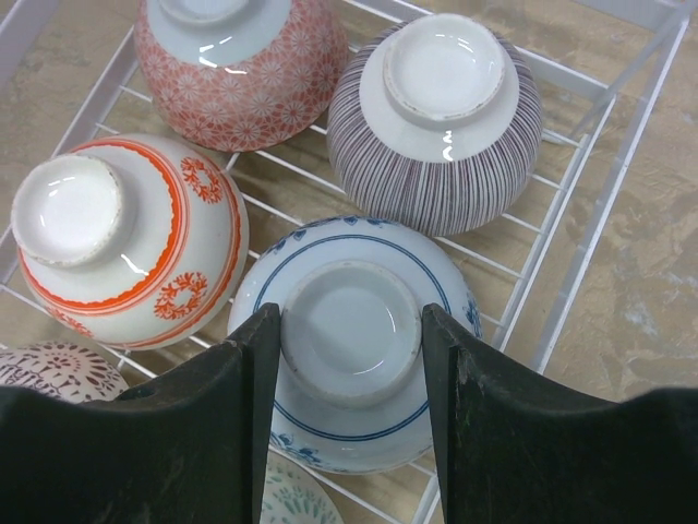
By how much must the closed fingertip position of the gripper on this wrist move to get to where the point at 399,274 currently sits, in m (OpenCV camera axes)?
(0.017, -0.013, 0.008)

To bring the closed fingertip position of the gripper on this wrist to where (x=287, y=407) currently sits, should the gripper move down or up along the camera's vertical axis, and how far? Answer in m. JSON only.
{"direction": "down", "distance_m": 0.034}

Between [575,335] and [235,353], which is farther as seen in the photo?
[575,335]

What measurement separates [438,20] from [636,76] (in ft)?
0.584

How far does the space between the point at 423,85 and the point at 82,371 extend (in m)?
0.203

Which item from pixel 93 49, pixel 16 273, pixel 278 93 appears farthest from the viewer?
pixel 93 49

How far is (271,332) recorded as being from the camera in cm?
12.9

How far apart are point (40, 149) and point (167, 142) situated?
16.0cm

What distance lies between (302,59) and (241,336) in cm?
15.3

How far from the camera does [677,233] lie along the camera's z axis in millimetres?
255

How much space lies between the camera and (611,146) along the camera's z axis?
0.267 meters

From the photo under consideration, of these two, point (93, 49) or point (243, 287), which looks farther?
point (93, 49)

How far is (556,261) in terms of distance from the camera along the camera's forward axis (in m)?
0.257

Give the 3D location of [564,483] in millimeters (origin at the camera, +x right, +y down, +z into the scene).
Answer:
(28, 29, 57)

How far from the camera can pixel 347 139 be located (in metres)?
0.200

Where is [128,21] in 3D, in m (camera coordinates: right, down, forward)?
(-0.169, -0.183, 0.313)

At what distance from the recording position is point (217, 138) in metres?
0.226

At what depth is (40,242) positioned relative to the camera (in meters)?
0.172

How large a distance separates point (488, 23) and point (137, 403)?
1.041ft

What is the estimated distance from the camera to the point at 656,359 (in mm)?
243

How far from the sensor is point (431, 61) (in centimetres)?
17.7

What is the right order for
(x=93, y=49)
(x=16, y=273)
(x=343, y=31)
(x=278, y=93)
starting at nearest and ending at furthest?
(x=278, y=93), (x=343, y=31), (x=16, y=273), (x=93, y=49)

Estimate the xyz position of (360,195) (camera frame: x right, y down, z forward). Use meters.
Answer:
(0.002, -0.035, 0.211)

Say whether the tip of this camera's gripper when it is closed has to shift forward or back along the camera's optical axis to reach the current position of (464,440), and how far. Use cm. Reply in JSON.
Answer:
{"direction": "back", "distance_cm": 5.3}

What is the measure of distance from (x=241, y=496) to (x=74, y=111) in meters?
0.316

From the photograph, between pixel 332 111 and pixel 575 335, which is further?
pixel 575 335

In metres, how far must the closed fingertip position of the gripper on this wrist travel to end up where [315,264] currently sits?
0.025
